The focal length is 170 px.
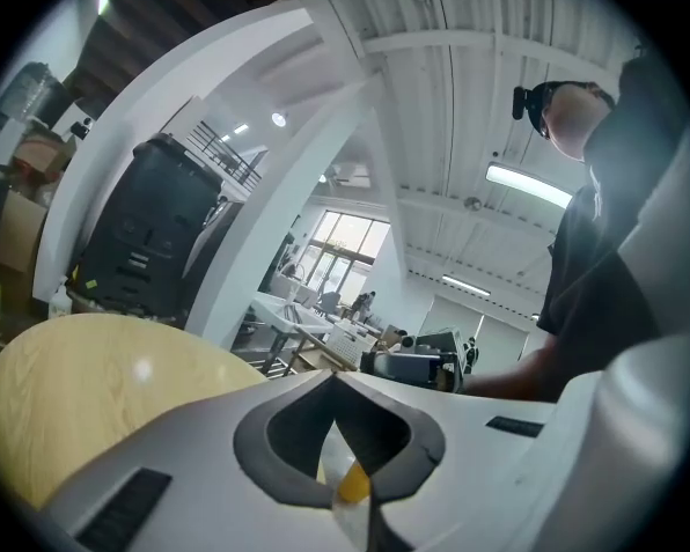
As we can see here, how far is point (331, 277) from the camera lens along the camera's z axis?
4.782 meters

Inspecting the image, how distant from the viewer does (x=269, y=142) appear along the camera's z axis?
443.8 centimetres

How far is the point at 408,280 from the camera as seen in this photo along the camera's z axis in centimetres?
467.1

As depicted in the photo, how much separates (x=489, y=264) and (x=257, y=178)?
695.0 cm

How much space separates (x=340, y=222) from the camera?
521.4 cm

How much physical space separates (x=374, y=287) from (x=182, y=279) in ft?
14.497

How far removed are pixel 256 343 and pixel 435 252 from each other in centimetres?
365.4

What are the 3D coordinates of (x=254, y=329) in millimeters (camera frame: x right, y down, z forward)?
(-787, 461, 1370)

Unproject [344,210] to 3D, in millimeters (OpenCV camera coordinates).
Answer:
(-10, -2152, 5516)

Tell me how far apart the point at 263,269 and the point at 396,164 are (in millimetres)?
1956

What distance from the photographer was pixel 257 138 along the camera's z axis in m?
4.139

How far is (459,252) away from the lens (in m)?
3.076

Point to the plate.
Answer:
(345, 479)

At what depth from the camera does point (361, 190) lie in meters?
5.275

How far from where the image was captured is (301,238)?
5.179 meters

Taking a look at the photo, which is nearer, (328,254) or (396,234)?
(396,234)

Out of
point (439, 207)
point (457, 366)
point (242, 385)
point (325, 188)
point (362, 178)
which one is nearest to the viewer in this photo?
point (457, 366)

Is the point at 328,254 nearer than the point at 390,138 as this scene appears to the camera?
No
